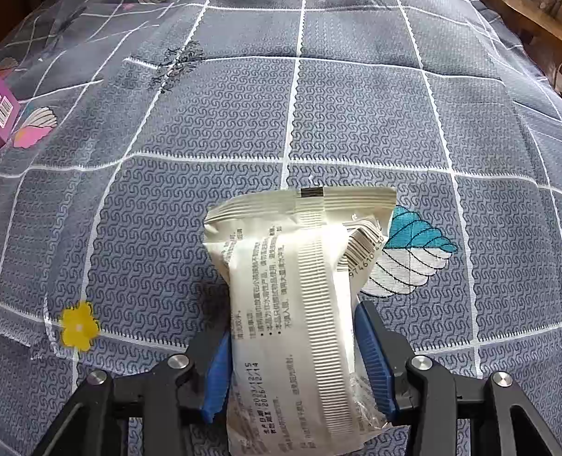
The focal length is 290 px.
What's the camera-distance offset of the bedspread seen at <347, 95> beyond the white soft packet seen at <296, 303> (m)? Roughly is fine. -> 0.09
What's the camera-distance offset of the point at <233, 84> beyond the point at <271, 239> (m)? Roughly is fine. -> 0.08
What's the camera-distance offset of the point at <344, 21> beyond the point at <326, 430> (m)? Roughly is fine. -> 0.14
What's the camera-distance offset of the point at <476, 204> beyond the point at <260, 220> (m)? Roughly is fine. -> 0.03
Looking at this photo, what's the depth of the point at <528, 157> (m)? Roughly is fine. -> 0.16
